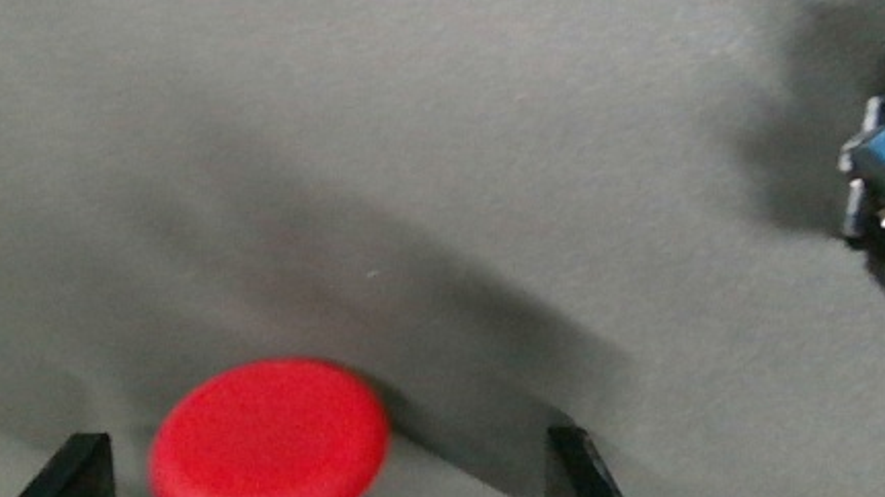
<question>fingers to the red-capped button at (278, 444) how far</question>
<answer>It measures 42 mm.</answer>
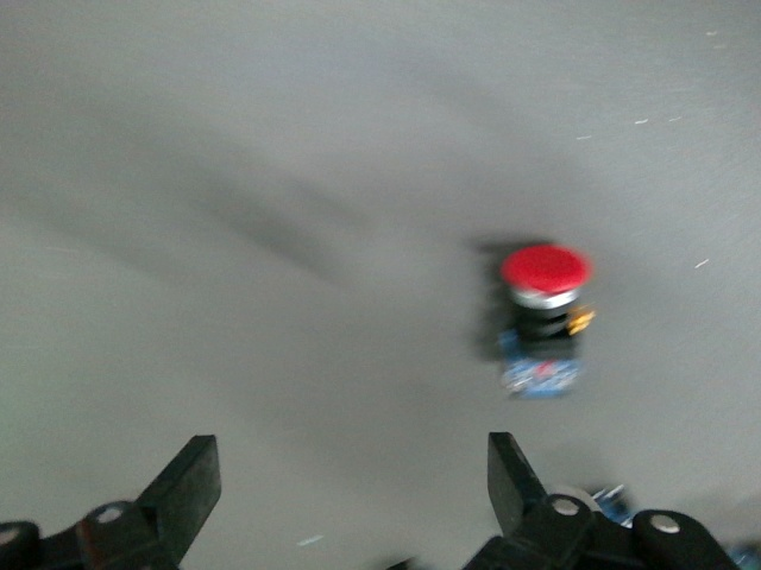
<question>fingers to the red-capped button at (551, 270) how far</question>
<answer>It measures 133 mm.</answer>
